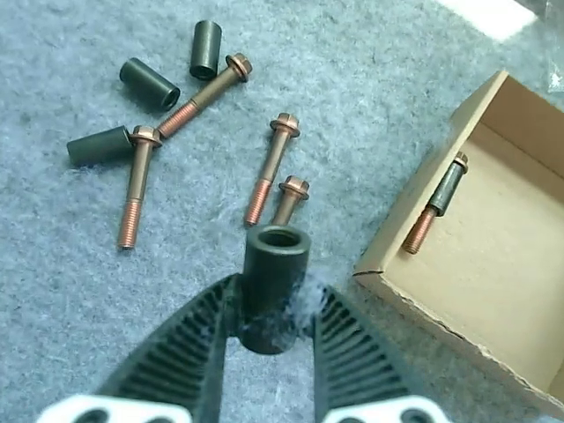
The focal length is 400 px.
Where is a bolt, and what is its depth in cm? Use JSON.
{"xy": [270, 168], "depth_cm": 25.1}
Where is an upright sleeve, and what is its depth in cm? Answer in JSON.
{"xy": [275, 256], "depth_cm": 10.3}
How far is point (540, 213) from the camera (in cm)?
27.9
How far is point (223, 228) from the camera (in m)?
0.248
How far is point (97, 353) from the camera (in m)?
0.223
